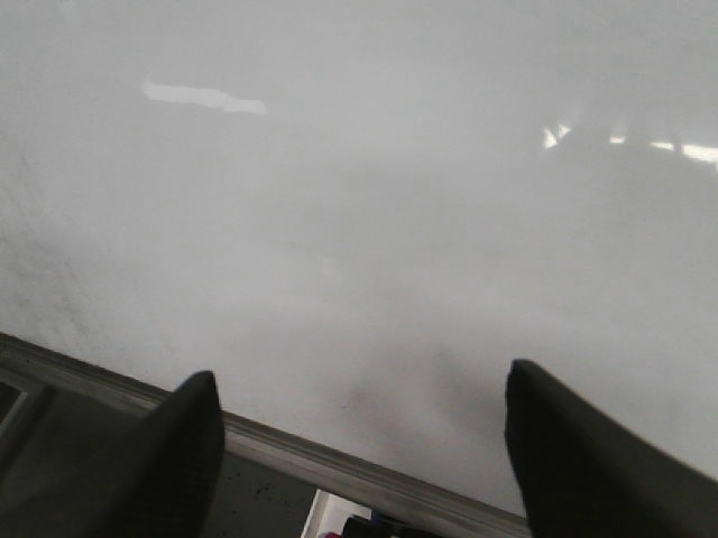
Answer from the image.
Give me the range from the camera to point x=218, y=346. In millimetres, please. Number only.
244
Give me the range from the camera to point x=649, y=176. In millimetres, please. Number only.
161
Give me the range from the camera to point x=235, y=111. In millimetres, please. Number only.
207
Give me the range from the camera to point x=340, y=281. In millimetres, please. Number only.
211
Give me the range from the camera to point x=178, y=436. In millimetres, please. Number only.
89
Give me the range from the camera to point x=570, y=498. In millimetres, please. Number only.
85
